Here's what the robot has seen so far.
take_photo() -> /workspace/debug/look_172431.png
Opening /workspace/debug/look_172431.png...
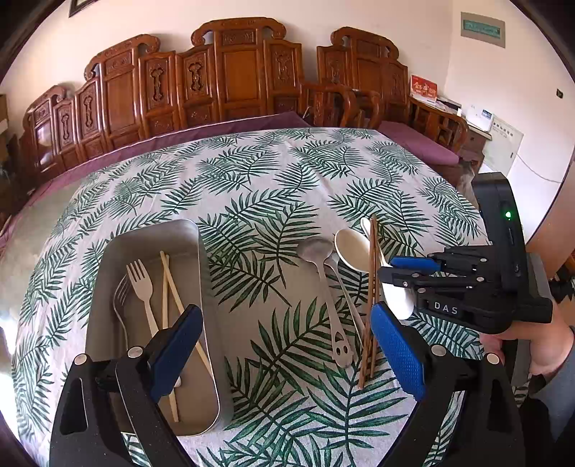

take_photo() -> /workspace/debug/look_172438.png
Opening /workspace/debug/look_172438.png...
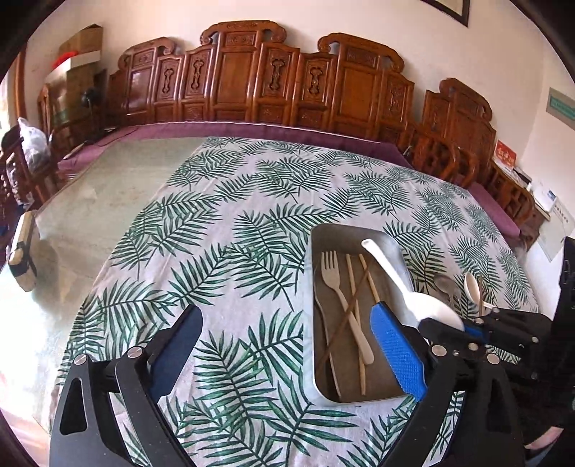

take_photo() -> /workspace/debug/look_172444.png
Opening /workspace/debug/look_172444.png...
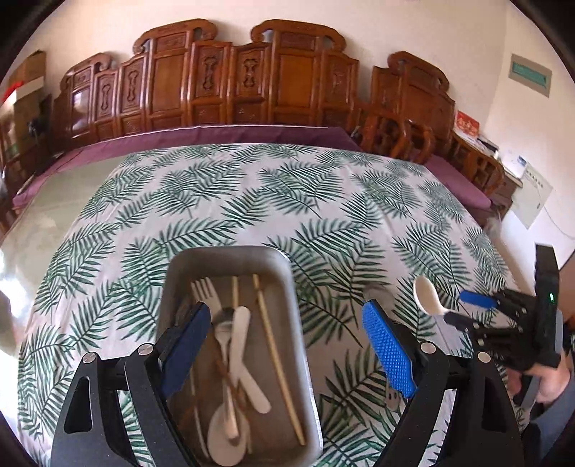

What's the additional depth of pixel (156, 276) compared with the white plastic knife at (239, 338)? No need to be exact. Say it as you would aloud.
Four centimetres
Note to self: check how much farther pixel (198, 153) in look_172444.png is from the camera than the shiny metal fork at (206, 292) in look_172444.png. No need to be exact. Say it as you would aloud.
Twenty-seven centimetres
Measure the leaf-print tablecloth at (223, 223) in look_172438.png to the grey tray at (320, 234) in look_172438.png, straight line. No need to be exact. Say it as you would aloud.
Fifteen centimetres
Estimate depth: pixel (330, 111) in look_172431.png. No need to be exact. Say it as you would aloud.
Seventy-nine centimetres
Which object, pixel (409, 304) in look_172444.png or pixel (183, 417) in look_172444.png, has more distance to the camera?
Pixel (409, 304) in look_172444.png
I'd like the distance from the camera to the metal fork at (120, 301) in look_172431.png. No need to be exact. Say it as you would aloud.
Nineteen centimetres
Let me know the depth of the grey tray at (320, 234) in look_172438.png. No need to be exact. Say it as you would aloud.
Twenty-seven centimetres
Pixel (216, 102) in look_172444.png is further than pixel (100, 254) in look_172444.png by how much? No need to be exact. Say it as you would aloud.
Seventy-one centimetres
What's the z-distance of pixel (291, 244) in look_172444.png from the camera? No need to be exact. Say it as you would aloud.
Thirty-one centimetres
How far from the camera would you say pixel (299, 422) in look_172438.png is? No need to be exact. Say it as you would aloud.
Sixteen centimetres
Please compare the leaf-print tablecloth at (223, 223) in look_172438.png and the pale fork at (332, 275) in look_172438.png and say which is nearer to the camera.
The pale fork
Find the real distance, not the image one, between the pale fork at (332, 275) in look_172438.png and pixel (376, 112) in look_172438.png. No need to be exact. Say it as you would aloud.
One hundred twenty centimetres
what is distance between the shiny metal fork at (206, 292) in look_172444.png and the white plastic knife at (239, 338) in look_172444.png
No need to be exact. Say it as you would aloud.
Six centimetres
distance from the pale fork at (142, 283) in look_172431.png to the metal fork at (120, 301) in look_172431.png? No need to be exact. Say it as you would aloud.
Four centimetres
